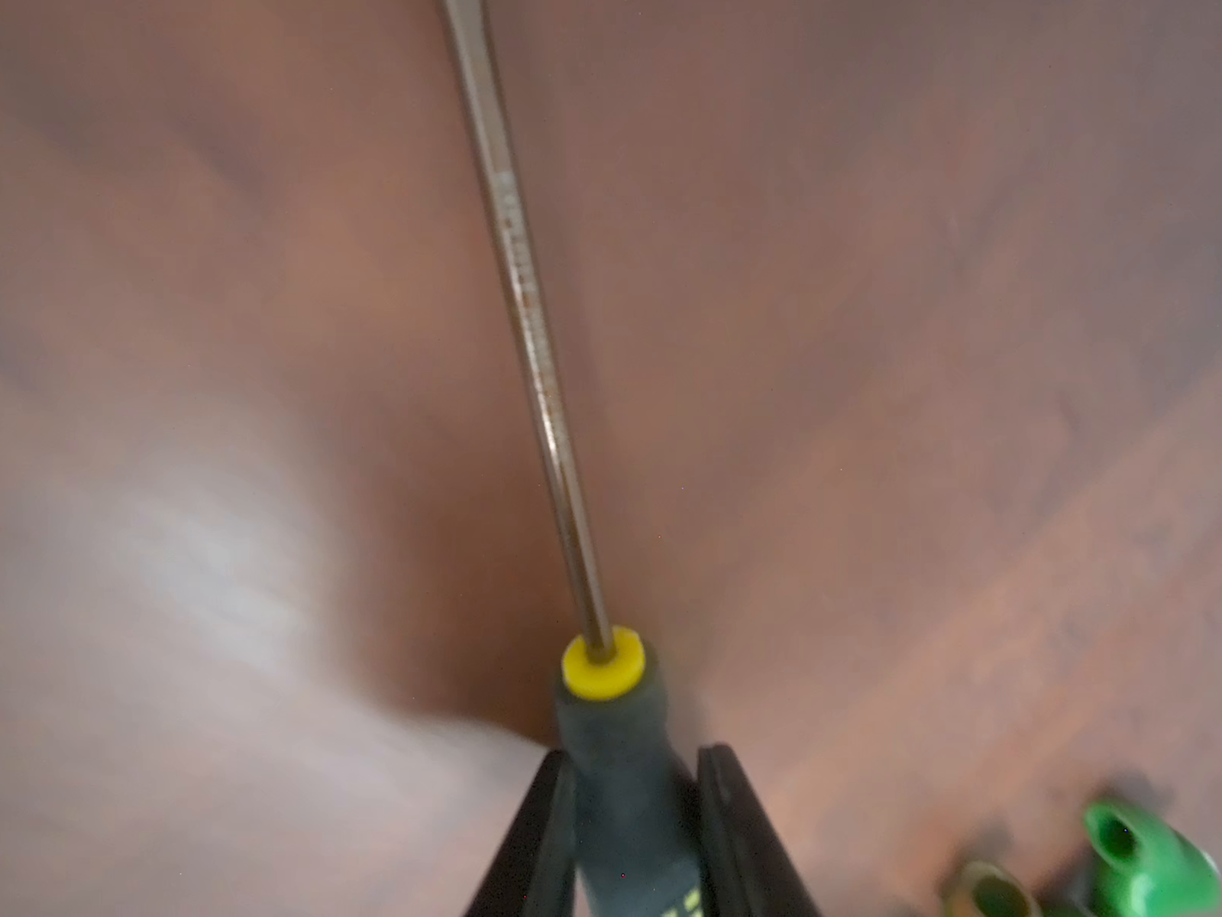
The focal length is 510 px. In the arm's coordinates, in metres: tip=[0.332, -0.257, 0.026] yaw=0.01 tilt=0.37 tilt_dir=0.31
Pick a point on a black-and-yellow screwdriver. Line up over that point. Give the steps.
Black-and-yellow screwdriver: pixel (639, 857)
Where the gripper would land: (643, 758)
Offset right in the picture ~ -0.006 m
Offset up in the picture ~ -0.005 m
Picture right, in the arm's axes = (cos(yaw), sin(yaw)) = (cos(0.01), sin(0.01)) = (1.000, 0.010)
Picture up, in the arm's axes = (-sin(yaw), cos(yaw)) = (-0.010, 1.000)
Move = offset right * picture right + offset up * picture up = -0.006 * (1.000, 0.010) + (-0.005) * (-0.010, 1.000) = (-0.006, -0.005) m
Target = tip + move = (0.332, -0.257) + (-0.006, -0.005) = (0.326, -0.262) m
Distance to move = sqrt((-0.006)**2 + (-0.005)**2) = 0.008 m
Lined up before the move (within 0.02 m)? 0.008 < 0.02, so yes
